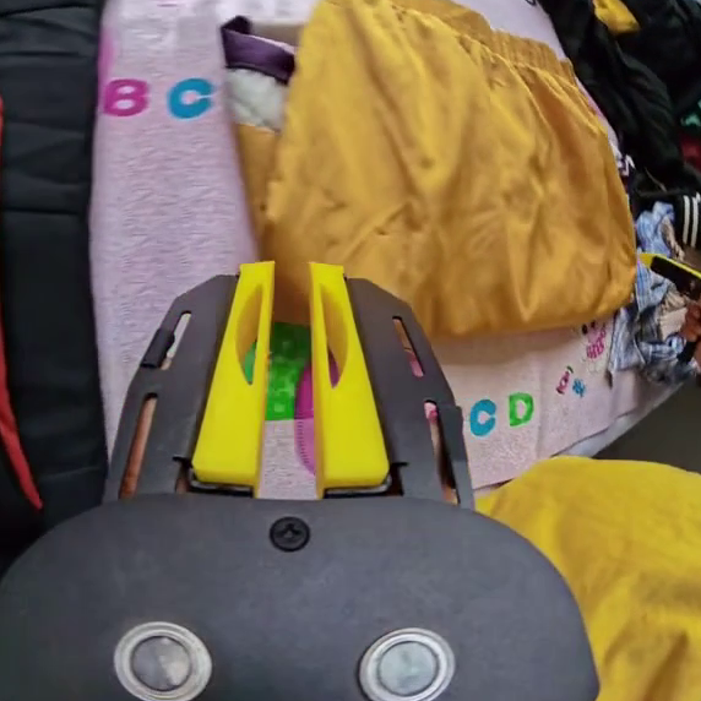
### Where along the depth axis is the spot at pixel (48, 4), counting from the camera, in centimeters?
Approx. 15.9 centimeters.

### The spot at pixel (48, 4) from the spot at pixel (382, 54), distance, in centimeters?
Approx. 46.1 centimeters.

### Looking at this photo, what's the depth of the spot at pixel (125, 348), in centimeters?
Approx. 33.7 centimeters.

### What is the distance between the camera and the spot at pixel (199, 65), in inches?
Approx. 11.9 inches.

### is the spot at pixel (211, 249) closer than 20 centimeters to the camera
No.

